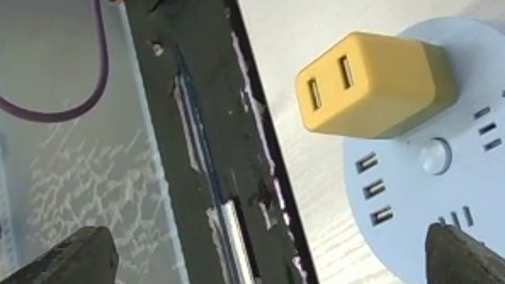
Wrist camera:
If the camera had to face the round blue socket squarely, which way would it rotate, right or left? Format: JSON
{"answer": "right"}

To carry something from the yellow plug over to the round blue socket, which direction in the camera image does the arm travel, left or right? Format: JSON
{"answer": "right"}

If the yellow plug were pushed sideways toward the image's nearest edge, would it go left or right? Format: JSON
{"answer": "right"}

